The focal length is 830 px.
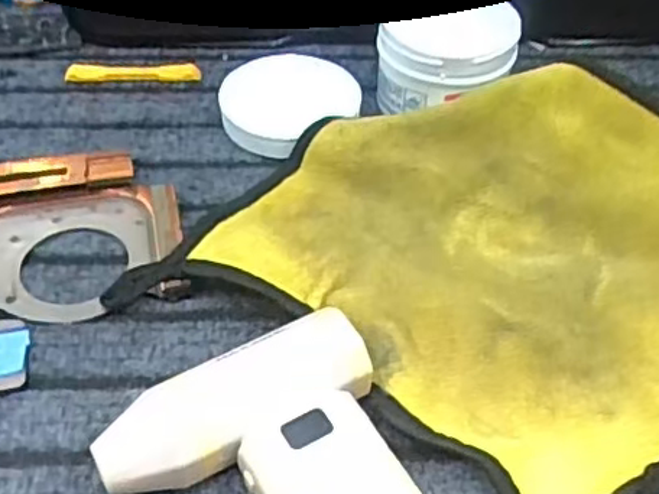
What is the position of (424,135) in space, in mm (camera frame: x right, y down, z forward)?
(48, -57, 422)

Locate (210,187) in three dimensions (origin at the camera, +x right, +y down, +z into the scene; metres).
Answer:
(-0.062, -0.031, 0.434)

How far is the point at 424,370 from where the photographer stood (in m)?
0.336

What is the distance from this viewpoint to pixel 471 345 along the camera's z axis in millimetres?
346

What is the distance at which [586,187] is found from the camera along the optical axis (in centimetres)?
40.5

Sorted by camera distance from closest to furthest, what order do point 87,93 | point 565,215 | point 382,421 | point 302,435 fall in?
point 302,435, point 382,421, point 565,215, point 87,93

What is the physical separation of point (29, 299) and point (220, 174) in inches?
4.75

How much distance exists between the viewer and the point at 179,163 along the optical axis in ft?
1.464

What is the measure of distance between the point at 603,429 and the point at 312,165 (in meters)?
0.192

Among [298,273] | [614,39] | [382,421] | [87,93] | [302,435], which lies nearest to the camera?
[302,435]

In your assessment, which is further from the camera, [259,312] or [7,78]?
[7,78]

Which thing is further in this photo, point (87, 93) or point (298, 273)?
point (87, 93)

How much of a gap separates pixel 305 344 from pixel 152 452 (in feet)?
0.226

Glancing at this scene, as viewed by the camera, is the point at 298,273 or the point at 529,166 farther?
the point at 529,166

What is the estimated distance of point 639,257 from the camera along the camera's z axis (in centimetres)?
39.5

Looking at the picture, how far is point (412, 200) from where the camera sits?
0.418 metres

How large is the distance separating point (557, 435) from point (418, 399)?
56 mm

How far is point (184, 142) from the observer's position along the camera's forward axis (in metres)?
0.460

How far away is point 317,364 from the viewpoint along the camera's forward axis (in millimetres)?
314

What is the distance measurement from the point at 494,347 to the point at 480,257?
2.22 inches

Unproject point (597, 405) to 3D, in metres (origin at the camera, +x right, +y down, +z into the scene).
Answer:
(0.109, 0.064, 0.338)

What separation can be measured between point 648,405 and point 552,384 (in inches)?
1.48

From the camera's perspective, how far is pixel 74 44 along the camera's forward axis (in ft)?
1.709
